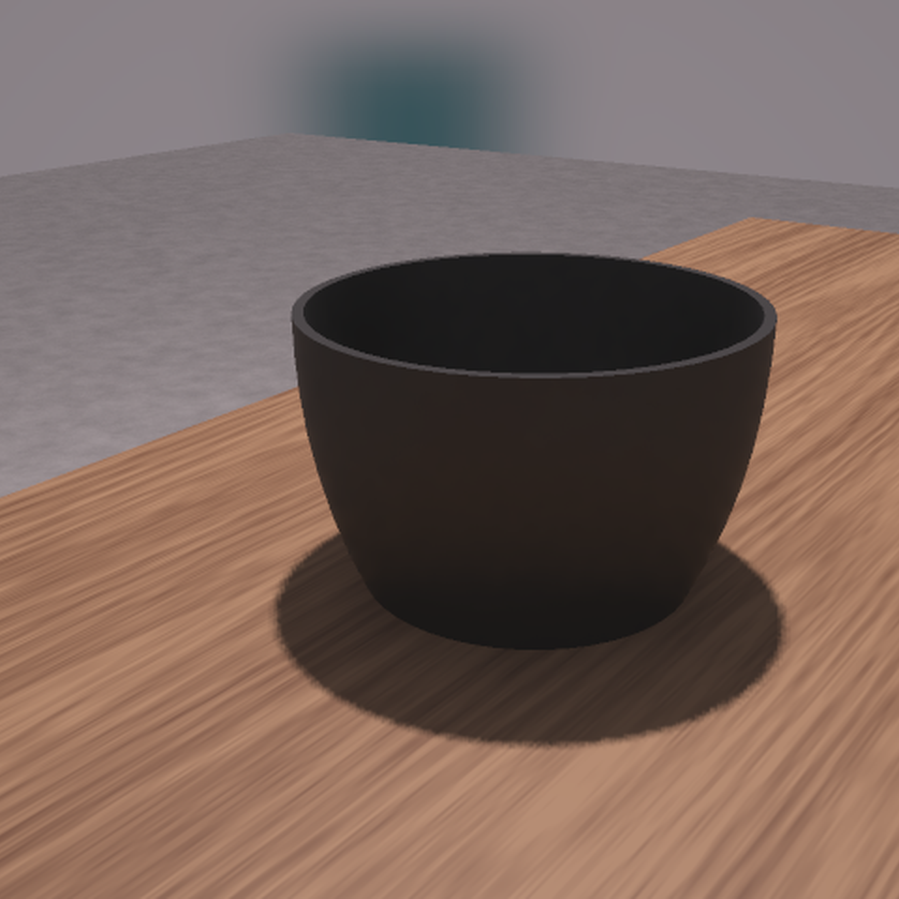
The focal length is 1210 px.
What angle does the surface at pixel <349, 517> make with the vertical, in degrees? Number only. 16
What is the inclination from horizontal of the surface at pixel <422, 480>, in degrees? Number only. 82
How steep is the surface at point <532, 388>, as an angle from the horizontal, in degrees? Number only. 90
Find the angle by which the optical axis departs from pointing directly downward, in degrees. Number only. 68
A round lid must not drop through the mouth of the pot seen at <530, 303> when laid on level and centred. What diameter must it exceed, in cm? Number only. 12.4
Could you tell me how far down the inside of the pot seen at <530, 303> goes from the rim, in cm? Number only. 7.6
